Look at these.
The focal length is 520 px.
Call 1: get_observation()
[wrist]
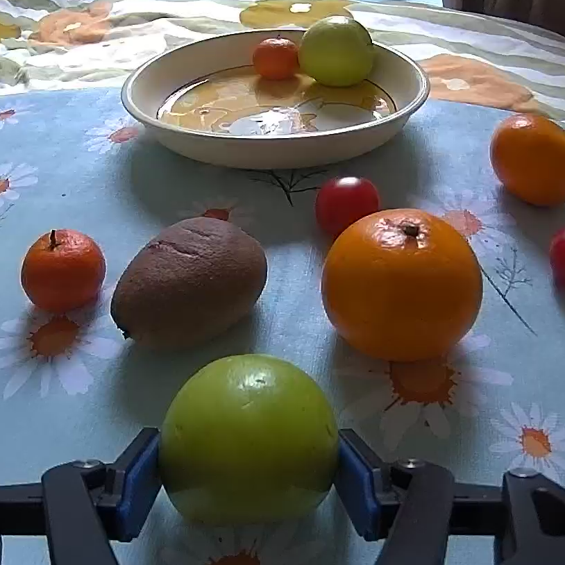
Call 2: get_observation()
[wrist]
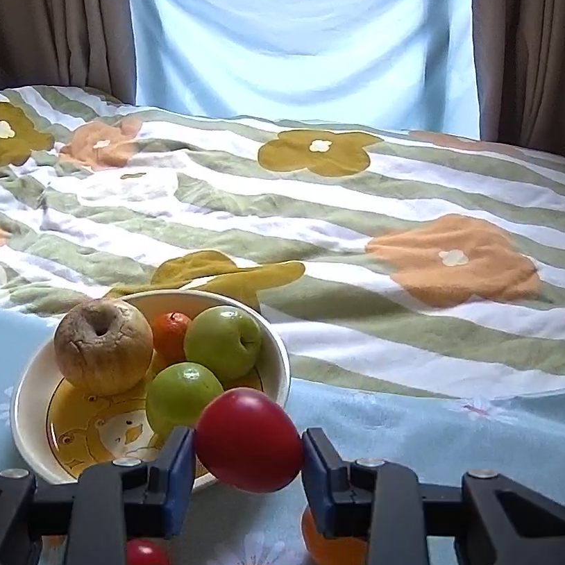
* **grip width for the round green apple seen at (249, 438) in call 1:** 0.043 metres
